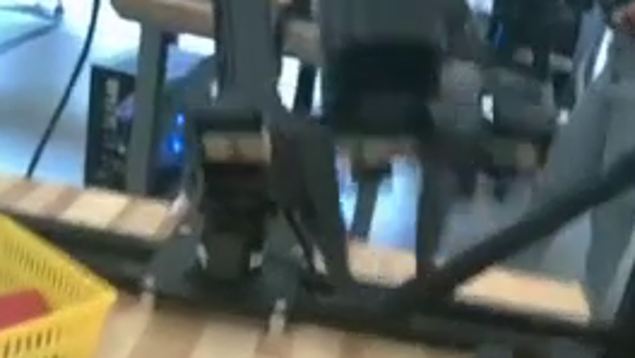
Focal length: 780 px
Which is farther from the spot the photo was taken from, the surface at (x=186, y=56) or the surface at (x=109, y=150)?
the surface at (x=109, y=150)
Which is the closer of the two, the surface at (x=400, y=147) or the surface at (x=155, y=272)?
the surface at (x=400, y=147)
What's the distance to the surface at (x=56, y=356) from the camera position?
56.0 cm
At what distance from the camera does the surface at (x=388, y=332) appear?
67.1 cm
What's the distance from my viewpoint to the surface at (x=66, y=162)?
313.5 cm
